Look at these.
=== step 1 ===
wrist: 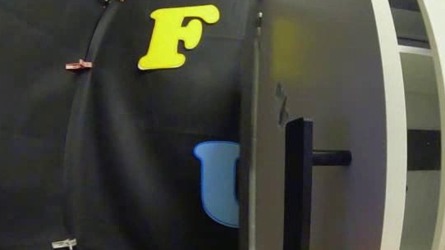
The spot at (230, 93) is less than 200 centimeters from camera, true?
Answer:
Yes
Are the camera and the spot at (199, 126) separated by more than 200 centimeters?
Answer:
No
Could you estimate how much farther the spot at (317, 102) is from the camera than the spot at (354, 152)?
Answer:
Approximately 5.5 centimeters
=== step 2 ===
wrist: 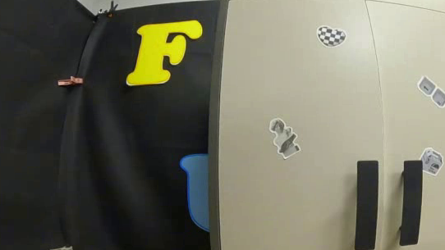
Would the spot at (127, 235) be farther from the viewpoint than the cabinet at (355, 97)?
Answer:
Yes
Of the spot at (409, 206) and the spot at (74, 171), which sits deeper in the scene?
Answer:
The spot at (74, 171)
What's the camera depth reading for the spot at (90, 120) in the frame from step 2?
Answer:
Approximately 93.3 centimeters
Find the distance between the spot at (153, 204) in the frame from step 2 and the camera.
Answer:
Approximately 87.9 centimeters
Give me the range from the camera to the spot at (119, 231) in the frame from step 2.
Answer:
Approximately 86.4 centimeters
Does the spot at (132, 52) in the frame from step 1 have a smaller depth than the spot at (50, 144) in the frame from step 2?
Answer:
No
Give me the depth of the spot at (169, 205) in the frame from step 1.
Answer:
Approximately 83.9 centimeters
